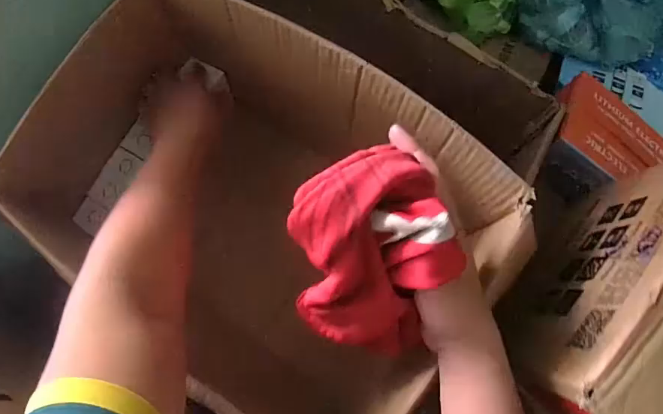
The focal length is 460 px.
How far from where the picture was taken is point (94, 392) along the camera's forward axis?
20.6 cm

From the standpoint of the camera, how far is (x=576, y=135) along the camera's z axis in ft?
1.902

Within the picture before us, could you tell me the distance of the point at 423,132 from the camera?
0.442m

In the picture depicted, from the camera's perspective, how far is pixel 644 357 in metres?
0.264

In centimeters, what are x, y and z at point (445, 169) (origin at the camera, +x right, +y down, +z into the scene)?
(11.6, -4.1, 46.3)

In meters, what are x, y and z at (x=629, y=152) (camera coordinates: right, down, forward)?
(0.439, -0.104, 0.580)

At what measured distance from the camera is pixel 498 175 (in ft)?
1.331

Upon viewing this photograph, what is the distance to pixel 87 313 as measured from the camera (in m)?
0.259

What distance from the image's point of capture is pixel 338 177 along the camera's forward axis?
279 millimetres

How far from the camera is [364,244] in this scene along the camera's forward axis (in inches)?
11.15

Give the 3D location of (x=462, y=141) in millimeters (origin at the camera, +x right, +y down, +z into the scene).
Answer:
(119, -63, 411)

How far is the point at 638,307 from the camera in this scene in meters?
0.292
